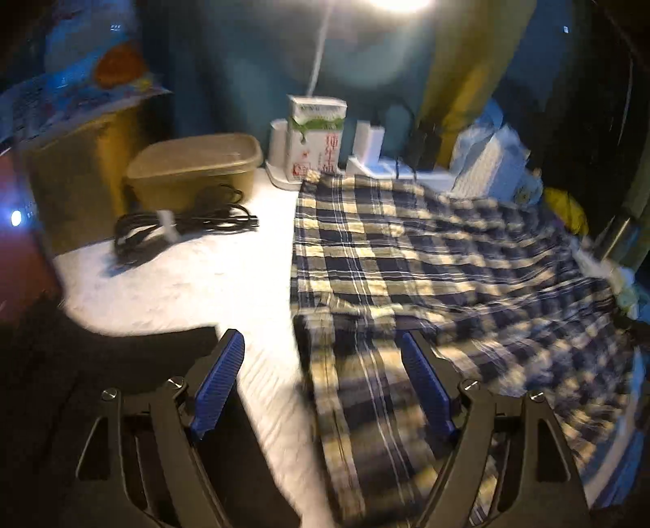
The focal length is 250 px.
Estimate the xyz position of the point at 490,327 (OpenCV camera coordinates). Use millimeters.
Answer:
(155, 55, 188)

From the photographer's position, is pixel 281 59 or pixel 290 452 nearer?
pixel 290 452

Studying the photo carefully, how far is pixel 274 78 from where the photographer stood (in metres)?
0.24

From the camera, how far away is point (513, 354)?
0.15 meters

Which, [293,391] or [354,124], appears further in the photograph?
[354,124]

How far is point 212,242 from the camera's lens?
223 mm

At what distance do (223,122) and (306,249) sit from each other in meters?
0.23

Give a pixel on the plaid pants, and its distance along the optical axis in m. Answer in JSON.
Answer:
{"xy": [406, 252], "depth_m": 0.247}

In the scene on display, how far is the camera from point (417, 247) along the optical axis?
25.7cm

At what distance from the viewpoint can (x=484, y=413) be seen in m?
0.06

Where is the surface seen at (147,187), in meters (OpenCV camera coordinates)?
(-0.184, -0.085, 0.205)

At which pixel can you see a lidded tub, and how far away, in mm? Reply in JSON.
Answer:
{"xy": [194, 163], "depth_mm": 221}

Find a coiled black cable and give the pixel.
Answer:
(183, 227)

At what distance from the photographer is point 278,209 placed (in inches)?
10.92

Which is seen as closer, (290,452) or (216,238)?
(290,452)

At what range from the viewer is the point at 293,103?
0.770ft

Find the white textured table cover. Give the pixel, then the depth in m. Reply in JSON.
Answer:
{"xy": [183, 284], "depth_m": 0.185}

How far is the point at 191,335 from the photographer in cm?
15.2

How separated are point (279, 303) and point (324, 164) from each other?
197 millimetres

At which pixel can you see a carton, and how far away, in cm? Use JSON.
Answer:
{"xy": [314, 133], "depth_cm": 26.5}

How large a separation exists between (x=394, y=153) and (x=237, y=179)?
253mm

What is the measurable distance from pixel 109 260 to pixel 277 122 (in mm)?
269
